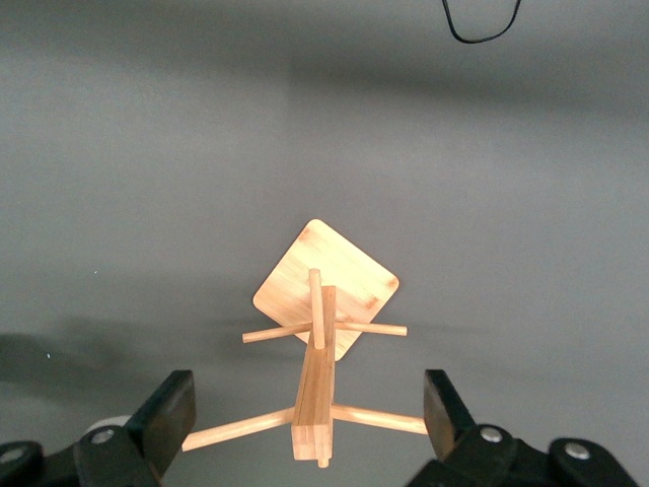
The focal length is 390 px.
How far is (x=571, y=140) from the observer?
1.822ft

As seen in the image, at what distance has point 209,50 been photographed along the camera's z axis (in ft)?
1.788

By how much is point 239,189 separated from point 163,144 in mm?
127

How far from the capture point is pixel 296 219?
1.897 feet

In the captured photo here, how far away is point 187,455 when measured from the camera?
643 mm

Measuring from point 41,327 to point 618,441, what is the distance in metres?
0.934

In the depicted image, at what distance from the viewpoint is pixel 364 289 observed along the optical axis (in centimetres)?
58.4

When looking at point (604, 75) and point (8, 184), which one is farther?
point (8, 184)

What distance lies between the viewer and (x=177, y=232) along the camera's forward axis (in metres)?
0.584

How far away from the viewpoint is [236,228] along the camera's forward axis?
582 millimetres

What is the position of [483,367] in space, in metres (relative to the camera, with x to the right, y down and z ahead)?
(0.242, 0.191, 0.608)

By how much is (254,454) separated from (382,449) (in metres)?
0.211

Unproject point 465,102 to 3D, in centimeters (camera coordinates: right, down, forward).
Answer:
(19.5, -20.0, 55.1)

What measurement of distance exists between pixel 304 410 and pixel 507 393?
0.471 metres

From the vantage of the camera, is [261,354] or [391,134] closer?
[391,134]

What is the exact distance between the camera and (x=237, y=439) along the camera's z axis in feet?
2.085

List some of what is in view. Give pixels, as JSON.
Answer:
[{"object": "peg stand", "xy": [325, 294]}]
